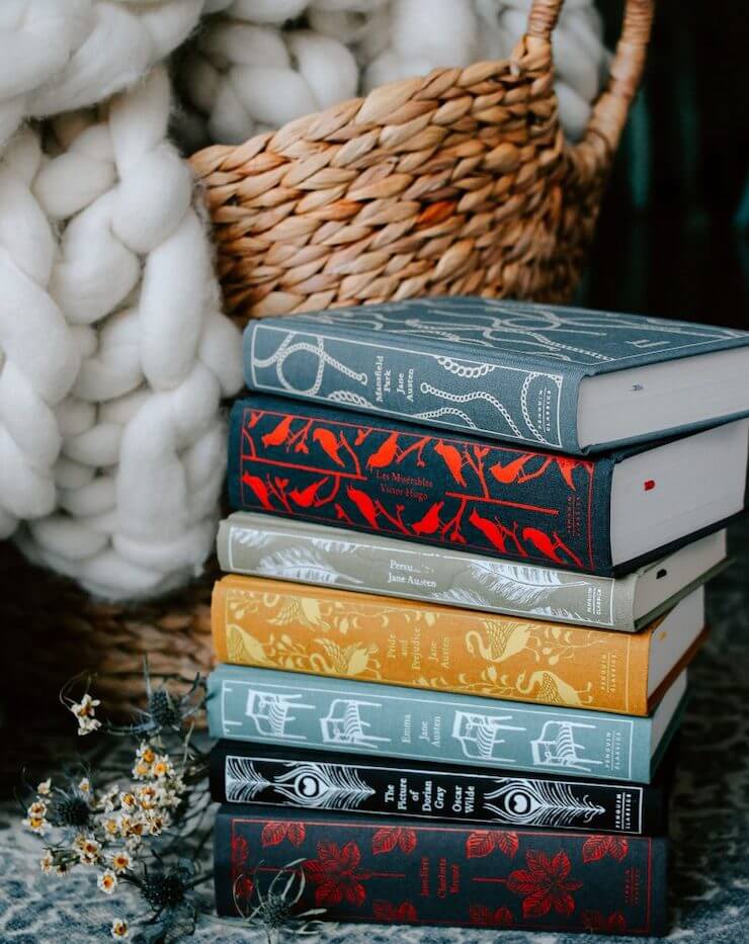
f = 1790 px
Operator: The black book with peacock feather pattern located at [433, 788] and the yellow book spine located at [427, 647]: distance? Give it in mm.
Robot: approx. 64mm
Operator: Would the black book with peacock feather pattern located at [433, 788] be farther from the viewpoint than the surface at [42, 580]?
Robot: no
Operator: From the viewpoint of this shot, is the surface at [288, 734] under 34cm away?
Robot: no
